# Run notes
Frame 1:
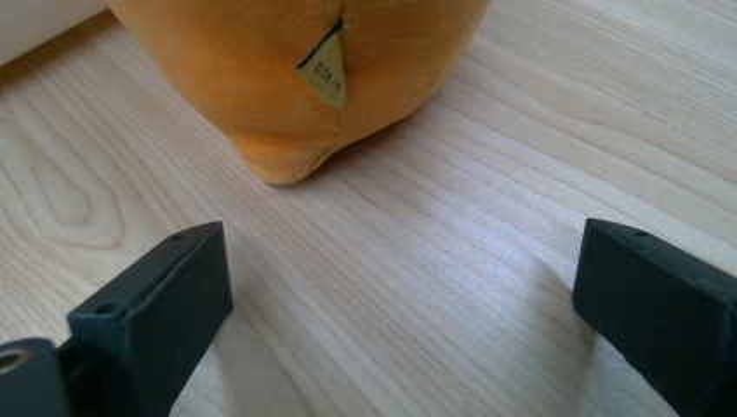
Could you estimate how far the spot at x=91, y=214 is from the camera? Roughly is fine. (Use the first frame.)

113 mm, roughly.

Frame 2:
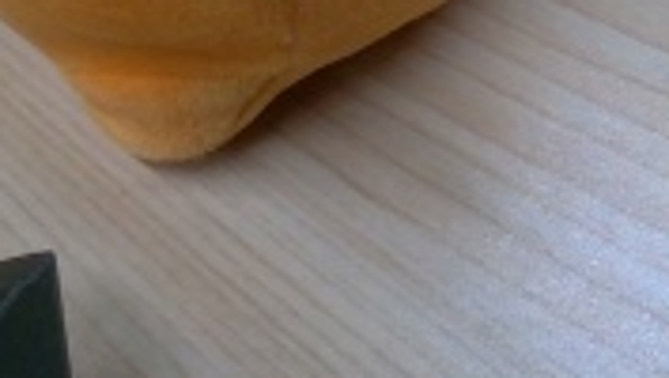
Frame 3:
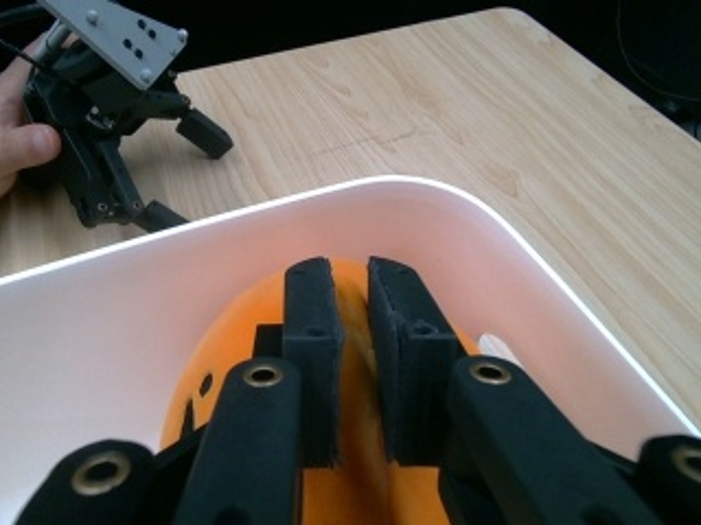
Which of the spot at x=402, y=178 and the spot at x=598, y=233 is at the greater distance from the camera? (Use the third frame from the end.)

The spot at x=402, y=178, by depth.

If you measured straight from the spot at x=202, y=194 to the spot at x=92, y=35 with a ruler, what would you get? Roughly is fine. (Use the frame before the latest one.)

32 mm or so.

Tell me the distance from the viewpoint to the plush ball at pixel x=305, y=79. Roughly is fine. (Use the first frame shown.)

Maybe 72 mm.

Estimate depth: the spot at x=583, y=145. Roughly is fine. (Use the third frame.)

411 mm.

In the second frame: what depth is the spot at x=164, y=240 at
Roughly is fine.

It's 113 mm away.

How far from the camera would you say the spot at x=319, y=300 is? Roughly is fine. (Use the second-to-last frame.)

About 108 mm from the camera.

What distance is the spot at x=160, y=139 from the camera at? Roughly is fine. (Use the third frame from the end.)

Close to 125 mm.

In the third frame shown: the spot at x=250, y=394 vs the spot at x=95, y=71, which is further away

The more distant is the spot at x=95, y=71.

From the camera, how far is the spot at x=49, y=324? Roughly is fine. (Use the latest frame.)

I'd estimate 139 mm.

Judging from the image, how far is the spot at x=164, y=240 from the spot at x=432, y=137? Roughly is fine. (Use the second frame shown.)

That's roughly 41 mm.

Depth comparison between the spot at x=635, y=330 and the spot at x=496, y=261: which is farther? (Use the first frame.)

The spot at x=496, y=261, I'd say.

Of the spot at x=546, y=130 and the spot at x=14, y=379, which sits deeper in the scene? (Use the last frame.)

Probably the spot at x=546, y=130.

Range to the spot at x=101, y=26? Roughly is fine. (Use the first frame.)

150 mm.

